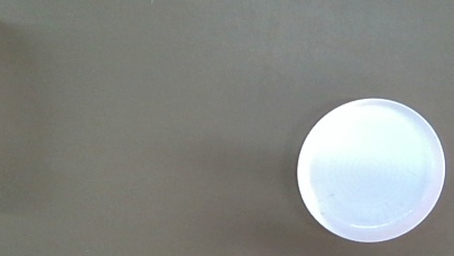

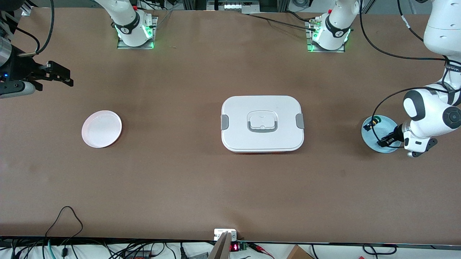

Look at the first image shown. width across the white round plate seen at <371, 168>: 7.4 inches.
